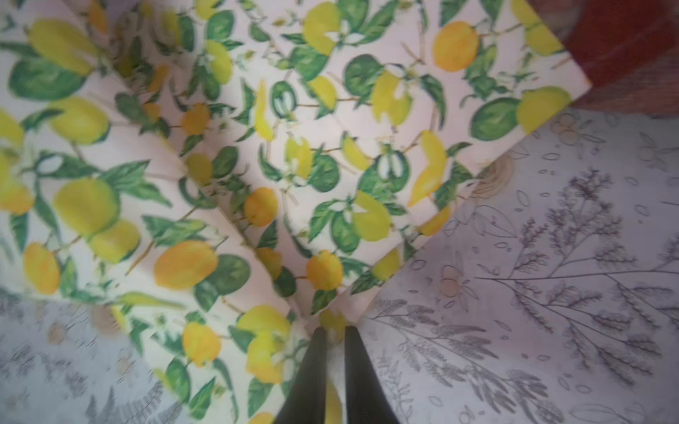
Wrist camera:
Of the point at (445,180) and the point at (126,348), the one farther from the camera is the point at (126,348).
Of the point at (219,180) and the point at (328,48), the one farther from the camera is the point at (219,180).
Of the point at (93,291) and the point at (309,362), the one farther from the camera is the point at (93,291).
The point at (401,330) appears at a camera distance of 0.15 metres.
